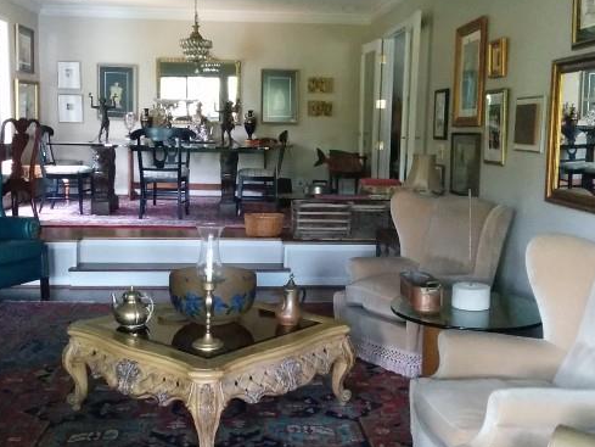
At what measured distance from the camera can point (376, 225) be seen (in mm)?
5485

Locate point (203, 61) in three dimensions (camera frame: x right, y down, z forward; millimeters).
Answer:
(-1205, -2080, 8976)

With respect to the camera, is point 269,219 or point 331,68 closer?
point 269,219

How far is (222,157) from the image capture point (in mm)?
7897

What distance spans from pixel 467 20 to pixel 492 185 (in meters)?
1.33

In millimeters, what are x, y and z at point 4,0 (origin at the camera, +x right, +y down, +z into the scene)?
(-3255, -2472, 7701)

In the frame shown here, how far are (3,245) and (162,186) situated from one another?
3526 millimetres

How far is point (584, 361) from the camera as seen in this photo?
7.86ft

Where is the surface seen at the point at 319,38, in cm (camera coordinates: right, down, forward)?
(29, -246, 934)

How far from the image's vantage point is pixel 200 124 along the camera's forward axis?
8873 mm

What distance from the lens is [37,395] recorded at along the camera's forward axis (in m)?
3.22

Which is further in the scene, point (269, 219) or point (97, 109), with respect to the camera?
point (97, 109)

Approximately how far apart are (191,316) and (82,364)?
1.84ft

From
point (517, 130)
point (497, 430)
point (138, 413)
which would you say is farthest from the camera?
point (517, 130)

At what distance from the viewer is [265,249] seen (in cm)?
559

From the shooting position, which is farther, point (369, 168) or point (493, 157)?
point (369, 168)

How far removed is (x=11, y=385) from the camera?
3323mm

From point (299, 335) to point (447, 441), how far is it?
87 cm

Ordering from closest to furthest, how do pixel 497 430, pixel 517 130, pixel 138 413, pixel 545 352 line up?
pixel 497 430 → pixel 545 352 → pixel 138 413 → pixel 517 130

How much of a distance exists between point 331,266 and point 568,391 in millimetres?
3445

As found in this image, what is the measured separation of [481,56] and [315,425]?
9.14 feet

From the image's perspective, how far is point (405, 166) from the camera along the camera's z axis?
21.5ft

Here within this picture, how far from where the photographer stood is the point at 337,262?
5.52m
